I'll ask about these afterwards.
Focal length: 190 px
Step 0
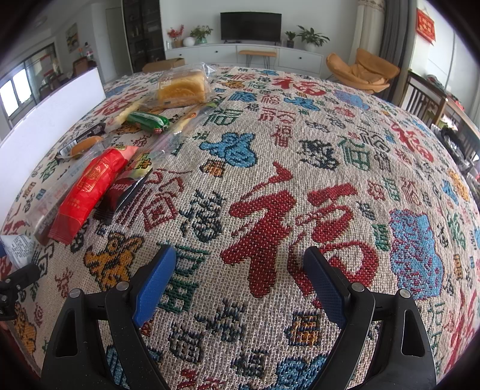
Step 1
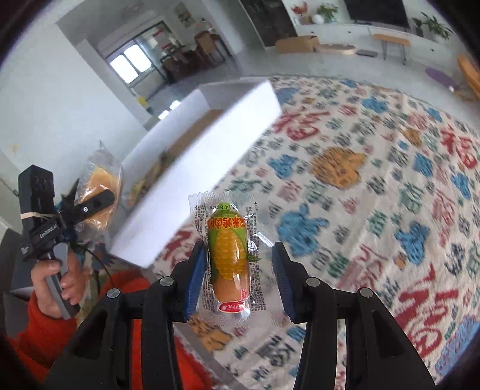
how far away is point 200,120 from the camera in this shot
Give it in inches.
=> 23.1
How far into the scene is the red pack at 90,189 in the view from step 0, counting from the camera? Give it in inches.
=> 4.6
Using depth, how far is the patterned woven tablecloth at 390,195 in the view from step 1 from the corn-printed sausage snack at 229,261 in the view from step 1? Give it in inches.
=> 10.1
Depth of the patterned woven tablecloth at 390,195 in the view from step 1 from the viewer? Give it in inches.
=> 8.1
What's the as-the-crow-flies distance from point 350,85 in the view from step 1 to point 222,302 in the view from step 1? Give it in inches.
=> 22.3
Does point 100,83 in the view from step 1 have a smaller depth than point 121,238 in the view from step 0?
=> no
